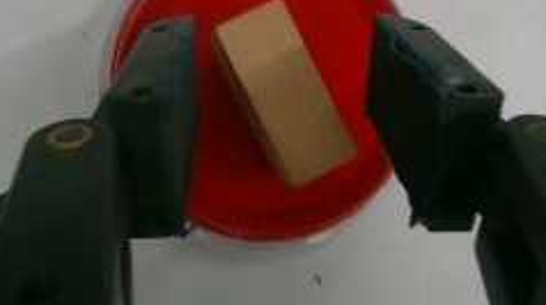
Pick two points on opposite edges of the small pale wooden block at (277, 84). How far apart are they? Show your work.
True span ≈ 3.5 cm
Opposite edges: (242, 14), (322, 174)
Apparent span = √((322 - 242)² + (174 - 14)²) = 179 px
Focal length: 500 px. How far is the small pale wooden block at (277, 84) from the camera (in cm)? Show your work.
Distance = focal length · true span / apparent span = 500 · 3.5 / 179 = 9.8 cm
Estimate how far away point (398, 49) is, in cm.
9.3
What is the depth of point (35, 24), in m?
0.126
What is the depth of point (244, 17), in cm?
9.8
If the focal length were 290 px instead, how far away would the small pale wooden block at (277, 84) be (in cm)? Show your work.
Distance = focal length · true span / apparent span = 290 · 3.5 / 179 = 5.7 cm
